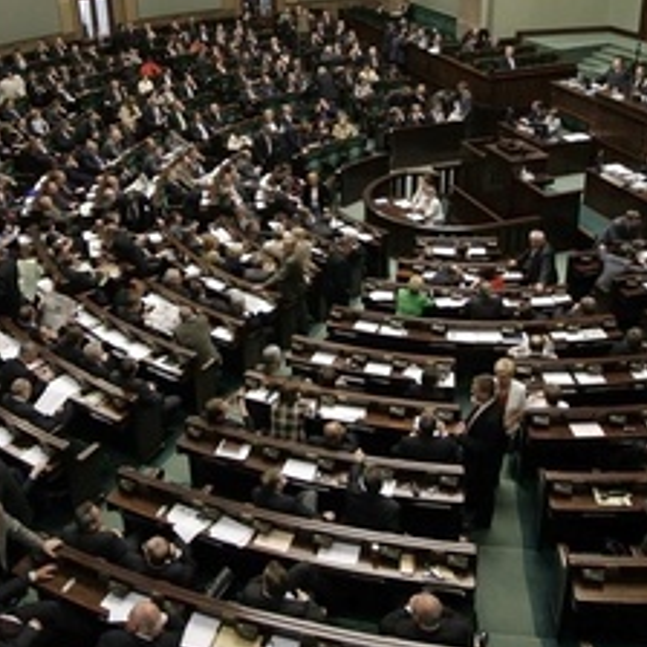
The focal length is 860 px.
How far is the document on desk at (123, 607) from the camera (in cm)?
527.0
